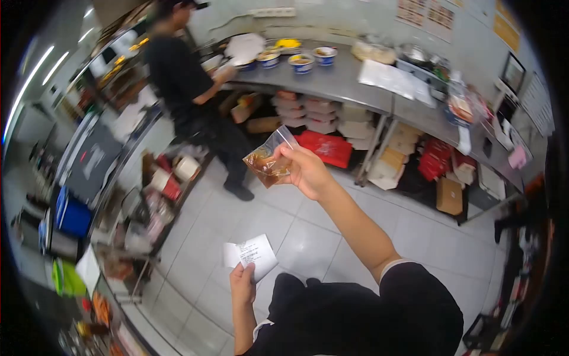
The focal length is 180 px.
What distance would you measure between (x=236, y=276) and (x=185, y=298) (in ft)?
4.406

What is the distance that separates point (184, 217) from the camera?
1.462 meters

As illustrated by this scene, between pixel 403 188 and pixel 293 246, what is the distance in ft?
3.346

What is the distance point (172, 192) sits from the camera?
1.439 m

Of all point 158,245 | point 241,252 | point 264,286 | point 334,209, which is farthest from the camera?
point 158,245

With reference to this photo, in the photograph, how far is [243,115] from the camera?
169.9 centimetres

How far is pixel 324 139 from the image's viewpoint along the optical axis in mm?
1497

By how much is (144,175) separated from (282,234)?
4.618 feet

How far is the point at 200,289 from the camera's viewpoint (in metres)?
1.182

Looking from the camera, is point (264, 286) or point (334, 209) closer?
point (334, 209)

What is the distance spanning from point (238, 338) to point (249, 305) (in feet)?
0.308

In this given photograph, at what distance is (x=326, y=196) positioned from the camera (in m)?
0.298

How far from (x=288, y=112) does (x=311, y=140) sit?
1.053 ft

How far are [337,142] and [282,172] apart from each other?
4.151ft

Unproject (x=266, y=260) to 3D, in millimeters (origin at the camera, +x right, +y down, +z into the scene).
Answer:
(-36, 186, 377)

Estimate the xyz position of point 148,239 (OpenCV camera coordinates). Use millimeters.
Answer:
(-1169, 536, 1201)

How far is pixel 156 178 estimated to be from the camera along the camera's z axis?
136.9cm

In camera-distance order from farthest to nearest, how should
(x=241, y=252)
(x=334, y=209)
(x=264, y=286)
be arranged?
(x=264, y=286) → (x=241, y=252) → (x=334, y=209)

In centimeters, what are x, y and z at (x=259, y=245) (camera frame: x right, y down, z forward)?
(-5.1, 15.1, 38.7)

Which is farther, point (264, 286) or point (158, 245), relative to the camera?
point (158, 245)

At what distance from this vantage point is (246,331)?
0.296 metres

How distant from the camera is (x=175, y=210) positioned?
1445 millimetres

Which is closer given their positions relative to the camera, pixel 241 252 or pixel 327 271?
pixel 241 252
